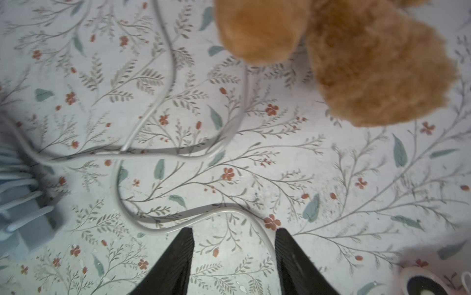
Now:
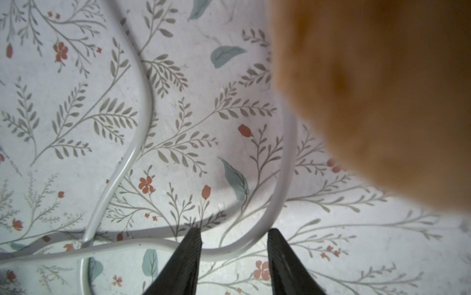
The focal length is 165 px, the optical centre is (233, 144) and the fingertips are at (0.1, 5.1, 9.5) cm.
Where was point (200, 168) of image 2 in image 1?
[196, 111]
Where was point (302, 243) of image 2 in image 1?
[250, 156]
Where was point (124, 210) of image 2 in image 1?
[148, 135]
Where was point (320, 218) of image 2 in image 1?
[260, 141]
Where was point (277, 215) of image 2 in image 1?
[237, 139]
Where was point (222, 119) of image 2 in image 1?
[211, 84]
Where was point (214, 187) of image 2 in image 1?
[203, 122]
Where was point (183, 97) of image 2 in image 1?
[191, 70]
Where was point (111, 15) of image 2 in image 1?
[156, 24]
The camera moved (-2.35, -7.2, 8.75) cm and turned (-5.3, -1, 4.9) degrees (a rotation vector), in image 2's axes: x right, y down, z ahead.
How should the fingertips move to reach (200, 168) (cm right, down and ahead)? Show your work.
Match in image 1: (196, 111)
Lens distortion: small
With the camera's turn undone = (196, 111) rotated by (5.3, 1, -4.9) degrees = (195, 98)
Parallax in y = 98 - 168 = -70 px
Pixels from centre = 98 - 144 = -46 px
Depth = (focal length * move down - pixels from centre * move ahead) / parallax = (165 * (-7.2) - (-46) * 8.75) / (-70) = (-1188 - (-402.5)) / (-70) = -785.5 / (-70) = 11.2 cm
Right of the camera = (x - centre x) * depth / focal length = (200 - 233) * 11.2 / 165 = -2.2 cm
Down from the camera = (y - centre y) * depth / focal length = (168 - 144) * 11.2 / 165 = 1.6 cm
Offset = (right, down, depth) - fingertips = (-2.2, 1.6, 11.2) - (0.1, 5.1, 9.5) = (-2.3, -3.5, 1.7) cm
Would the fingertips close on that exact spot? no
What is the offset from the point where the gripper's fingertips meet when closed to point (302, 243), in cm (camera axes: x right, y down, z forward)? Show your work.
Match in image 1: (250, 156)
Lens distortion: small
With the camera's turn undone = (250, 156) rotated by (5.3, 1, -4.9) degrees = (253, 139)
Parallax in y = 139 - 243 = -104 px
Pixels from centre = 139 - 144 = -5 px
Depth = (focal length * move down - pixels from centre * move ahead) / parallax = (165 * (-7.2) - (-5) * 8.75) / (-104) = (-1188 - (-43.75)) / (-104) = -1144.25 / (-104) = 11.0 cm
Right of the camera: about 4.6 cm
Down from the camera: about 6.1 cm
Offset = (right, down, depth) - fingertips = (4.6, 6.1, 11.0) - (0.1, 5.1, 9.5) = (4.5, 1.0, 1.5) cm
Would the fingertips close on that exact spot? maybe
